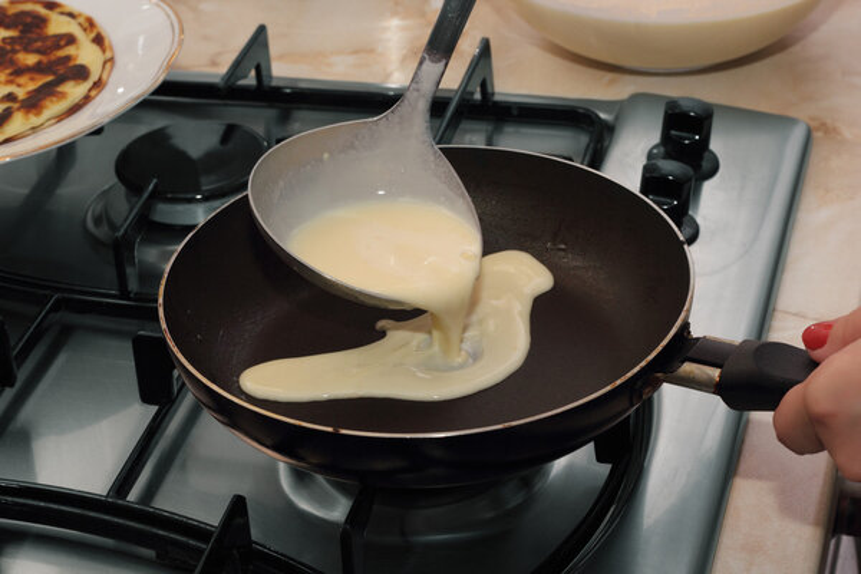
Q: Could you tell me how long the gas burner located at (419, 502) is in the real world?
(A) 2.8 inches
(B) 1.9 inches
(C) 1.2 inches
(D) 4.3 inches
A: D
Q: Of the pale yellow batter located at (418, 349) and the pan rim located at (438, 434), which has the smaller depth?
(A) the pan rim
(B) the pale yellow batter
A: A
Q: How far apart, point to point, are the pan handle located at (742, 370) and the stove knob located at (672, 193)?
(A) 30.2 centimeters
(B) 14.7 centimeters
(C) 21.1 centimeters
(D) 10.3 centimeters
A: C
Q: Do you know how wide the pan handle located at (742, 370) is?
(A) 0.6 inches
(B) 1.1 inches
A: B
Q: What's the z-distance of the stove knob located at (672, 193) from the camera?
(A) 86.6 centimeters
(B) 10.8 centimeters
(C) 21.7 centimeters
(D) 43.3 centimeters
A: A
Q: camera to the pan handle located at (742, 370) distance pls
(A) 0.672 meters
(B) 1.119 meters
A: A
